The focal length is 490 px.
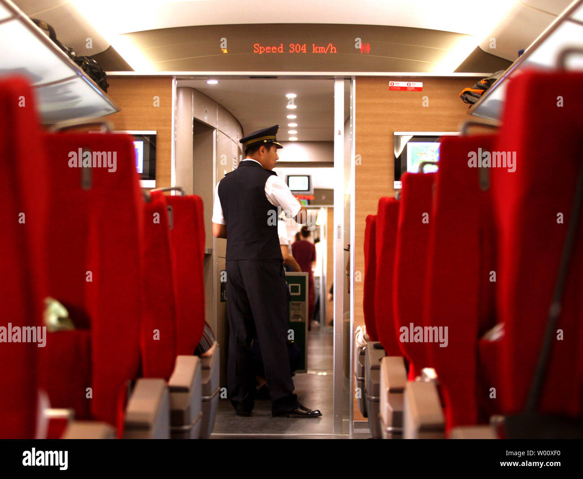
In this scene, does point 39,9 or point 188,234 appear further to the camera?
point 39,9

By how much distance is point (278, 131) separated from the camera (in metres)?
7.07

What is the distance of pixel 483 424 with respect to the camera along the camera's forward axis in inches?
45.9

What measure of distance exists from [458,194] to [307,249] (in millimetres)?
7395

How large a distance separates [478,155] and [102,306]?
3.09 ft

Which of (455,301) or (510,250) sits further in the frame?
(455,301)

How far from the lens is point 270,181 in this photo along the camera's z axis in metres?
3.61

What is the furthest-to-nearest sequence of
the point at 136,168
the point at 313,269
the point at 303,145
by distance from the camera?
the point at 313,269, the point at 303,145, the point at 136,168

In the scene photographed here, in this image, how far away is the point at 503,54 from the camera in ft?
12.5

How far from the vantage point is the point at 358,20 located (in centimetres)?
413

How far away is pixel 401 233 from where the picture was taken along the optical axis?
58.0 inches

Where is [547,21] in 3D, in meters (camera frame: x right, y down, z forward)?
(1.68, -1.43, 3.24)

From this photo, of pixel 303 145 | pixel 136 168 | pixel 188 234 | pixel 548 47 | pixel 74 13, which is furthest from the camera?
pixel 303 145

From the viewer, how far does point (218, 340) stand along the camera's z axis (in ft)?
15.8

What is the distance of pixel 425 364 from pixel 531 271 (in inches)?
31.5

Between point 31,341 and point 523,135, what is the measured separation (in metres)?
0.85

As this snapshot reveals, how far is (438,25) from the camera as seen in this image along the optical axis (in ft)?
13.5

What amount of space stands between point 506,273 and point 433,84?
344cm

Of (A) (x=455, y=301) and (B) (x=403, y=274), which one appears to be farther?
(B) (x=403, y=274)

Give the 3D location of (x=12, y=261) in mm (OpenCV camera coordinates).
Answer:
(-442, 35, 781)

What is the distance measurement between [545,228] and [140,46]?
4016 mm

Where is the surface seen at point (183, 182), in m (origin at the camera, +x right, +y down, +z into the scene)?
(-0.90, -0.48, 4.09)

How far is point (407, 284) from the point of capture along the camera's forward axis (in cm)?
153
